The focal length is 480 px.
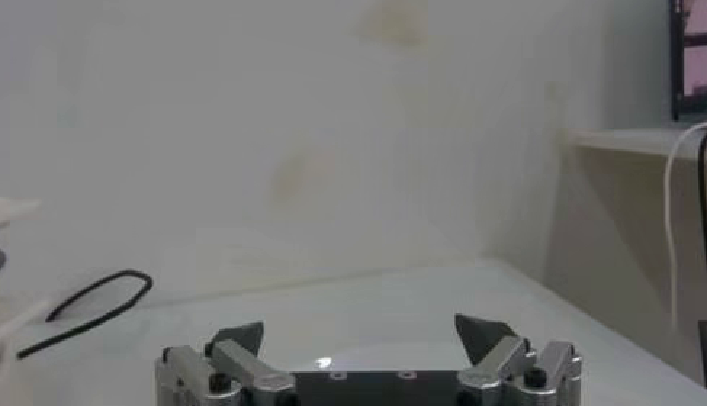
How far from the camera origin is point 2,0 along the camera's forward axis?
1.682ft

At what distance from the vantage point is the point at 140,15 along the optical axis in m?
0.542

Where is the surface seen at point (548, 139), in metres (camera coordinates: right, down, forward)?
(0.270, -0.088, 0.677)

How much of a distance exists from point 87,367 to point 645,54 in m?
0.802

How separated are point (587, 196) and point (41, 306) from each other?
68.3cm

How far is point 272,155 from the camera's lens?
0.601m

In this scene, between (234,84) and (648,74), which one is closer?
(234,84)

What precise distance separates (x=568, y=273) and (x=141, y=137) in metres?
0.624

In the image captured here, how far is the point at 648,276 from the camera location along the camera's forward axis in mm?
746

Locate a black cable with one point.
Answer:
(96, 324)

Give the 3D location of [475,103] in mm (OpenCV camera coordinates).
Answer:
(161, -132, 645)

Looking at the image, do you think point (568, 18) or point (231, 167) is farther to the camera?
point (568, 18)

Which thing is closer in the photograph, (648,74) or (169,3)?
(169,3)

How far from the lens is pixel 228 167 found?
1.946 feet

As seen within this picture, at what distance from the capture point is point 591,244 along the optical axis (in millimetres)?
720

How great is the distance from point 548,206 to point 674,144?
209 mm

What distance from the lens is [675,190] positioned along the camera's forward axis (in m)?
0.729

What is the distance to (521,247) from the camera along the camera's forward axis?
2.289 feet
